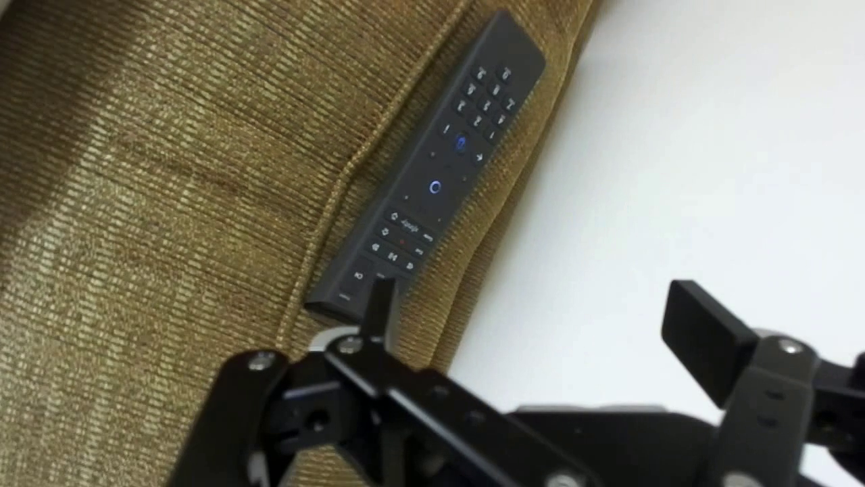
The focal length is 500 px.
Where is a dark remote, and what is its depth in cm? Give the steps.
Location: (446, 153)
Edges: (339, 320), (524, 32)
Size in the image = √((524 − 339)² + (320 − 32)²) = 342 px
Physical size ≈ 18.2 cm
Depth = focal length × physical size ÷ size in the image = 500 × 18.2 ÷ 342 = 26.6 cm
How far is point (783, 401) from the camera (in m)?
0.09
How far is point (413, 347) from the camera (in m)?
0.31
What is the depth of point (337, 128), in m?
0.24
